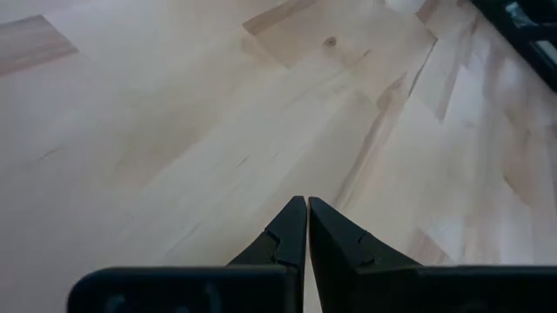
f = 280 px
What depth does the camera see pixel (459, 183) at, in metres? 0.216 m
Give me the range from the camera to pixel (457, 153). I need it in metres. 0.232 m
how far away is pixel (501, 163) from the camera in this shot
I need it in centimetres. 26.7 cm
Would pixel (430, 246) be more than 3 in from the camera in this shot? yes
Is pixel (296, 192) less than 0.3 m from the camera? yes
